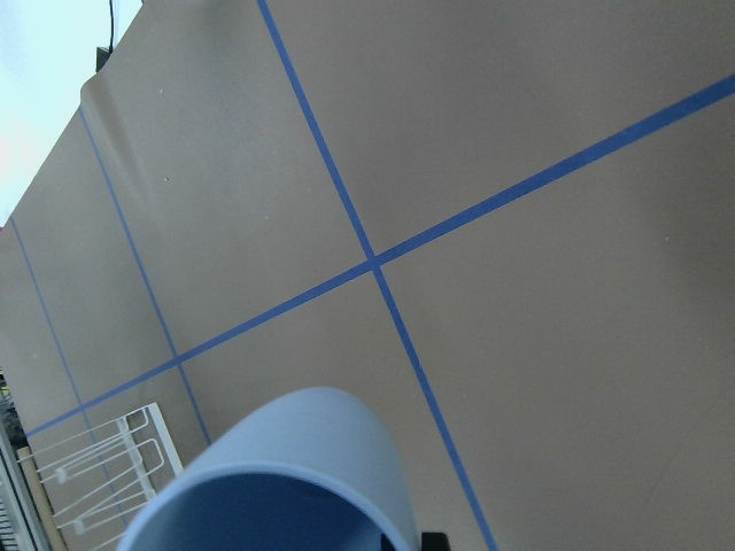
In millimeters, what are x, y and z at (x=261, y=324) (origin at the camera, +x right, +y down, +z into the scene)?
(-123, 58, 613)

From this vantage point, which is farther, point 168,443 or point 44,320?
point 44,320

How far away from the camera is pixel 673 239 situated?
0.34 m

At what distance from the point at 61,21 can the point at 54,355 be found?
0.63m

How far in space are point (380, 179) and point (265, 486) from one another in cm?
32.6

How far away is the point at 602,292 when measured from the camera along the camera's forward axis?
36.9 centimetres

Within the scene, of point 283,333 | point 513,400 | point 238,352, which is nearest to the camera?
point 513,400

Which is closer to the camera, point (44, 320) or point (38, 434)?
point (44, 320)

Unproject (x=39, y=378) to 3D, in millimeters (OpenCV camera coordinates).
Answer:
(-697, 222, 1122)

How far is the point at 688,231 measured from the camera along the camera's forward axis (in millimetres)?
329

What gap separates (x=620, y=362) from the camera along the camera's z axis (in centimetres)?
37.1

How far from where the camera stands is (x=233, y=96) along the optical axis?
563 millimetres

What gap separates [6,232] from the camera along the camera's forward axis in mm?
1065

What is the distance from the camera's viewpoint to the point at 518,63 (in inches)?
14.71

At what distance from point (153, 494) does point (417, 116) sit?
77.2cm

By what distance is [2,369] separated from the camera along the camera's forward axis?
4.166 ft

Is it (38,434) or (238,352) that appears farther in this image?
(38,434)

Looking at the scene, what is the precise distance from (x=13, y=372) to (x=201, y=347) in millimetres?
810

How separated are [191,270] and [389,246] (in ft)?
1.05

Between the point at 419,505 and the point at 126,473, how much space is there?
64.9 centimetres

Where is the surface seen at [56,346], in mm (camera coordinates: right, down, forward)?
(-600, 140, 1020)

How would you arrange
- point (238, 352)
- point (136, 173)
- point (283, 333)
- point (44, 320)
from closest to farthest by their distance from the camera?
point (283, 333), point (238, 352), point (136, 173), point (44, 320)

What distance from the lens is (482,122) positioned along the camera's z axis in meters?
0.40
